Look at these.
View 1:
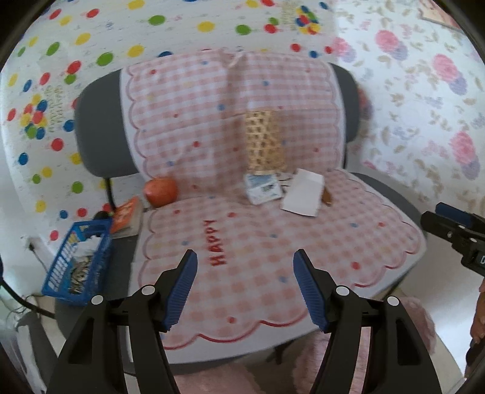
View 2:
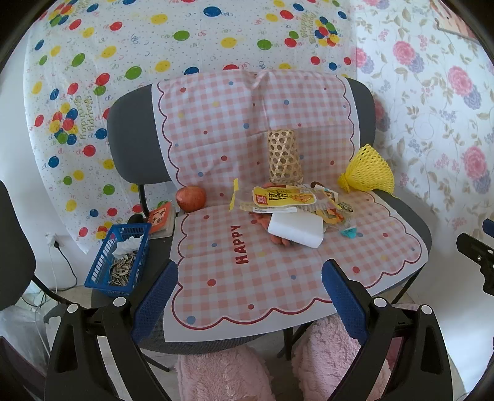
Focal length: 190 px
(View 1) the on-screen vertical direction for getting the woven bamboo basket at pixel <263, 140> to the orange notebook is down
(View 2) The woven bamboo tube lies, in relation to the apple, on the right side of it in the image.
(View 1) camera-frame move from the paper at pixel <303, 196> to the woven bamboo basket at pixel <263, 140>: 9.0cm to the left, 11.3cm up and 2.8cm back
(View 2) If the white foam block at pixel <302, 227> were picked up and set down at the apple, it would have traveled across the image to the left.
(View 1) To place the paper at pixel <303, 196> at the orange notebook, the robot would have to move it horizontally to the left in the image.
